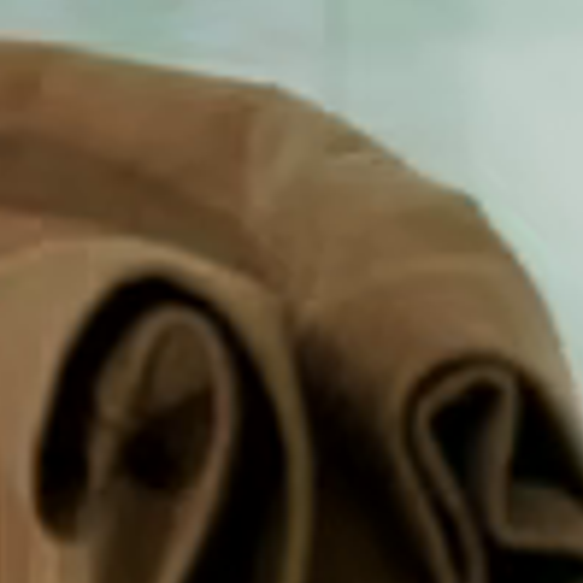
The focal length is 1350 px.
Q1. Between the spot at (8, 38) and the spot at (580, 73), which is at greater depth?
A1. the spot at (8, 38)

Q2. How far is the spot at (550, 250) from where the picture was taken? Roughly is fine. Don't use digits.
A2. thirty centimetres

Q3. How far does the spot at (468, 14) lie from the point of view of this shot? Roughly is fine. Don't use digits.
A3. thirty-one centimetres

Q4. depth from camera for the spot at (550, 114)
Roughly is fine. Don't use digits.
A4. thirty centimetres

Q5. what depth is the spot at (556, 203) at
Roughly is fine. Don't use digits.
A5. thirty centimetres

